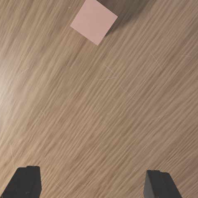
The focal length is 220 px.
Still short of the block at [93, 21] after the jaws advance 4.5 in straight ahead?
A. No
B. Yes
B
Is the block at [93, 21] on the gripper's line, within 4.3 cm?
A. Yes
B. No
B
